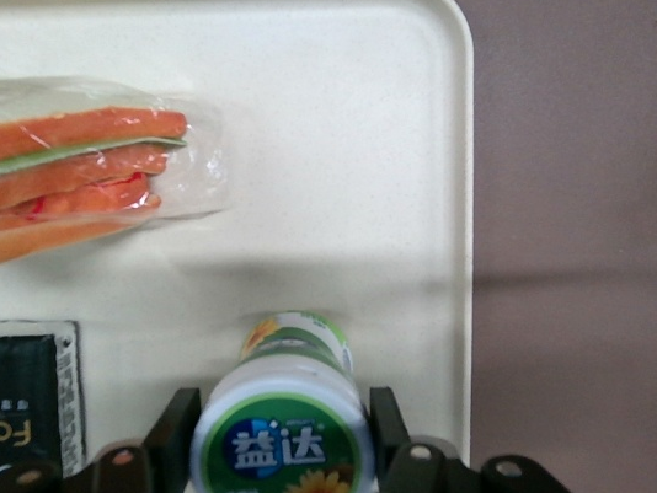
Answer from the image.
- Point to the green gum. If it isn't there, say n/a.
- (282,434)
